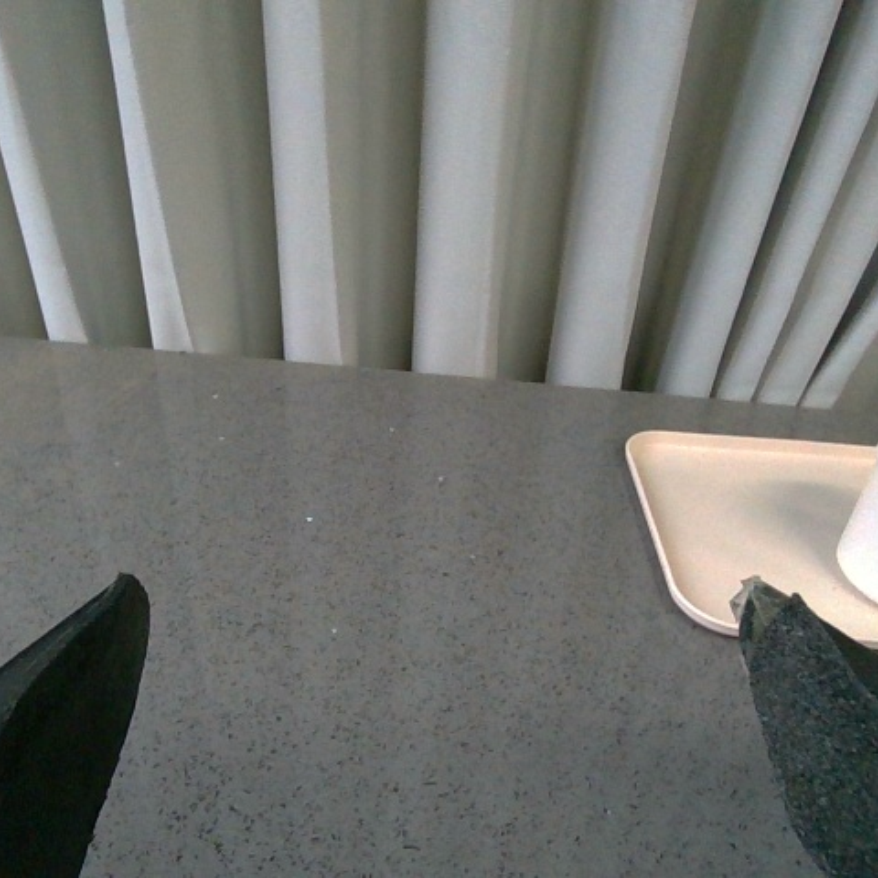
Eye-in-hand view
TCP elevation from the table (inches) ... 9.2
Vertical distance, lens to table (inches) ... 12.0
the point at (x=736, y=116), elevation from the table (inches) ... 9.4
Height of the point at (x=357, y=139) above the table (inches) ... 8.2
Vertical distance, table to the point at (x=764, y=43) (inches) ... 11.4
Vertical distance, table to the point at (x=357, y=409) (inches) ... 0.0
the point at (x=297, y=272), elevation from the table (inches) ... 3.7
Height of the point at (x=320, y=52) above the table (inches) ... 10.8
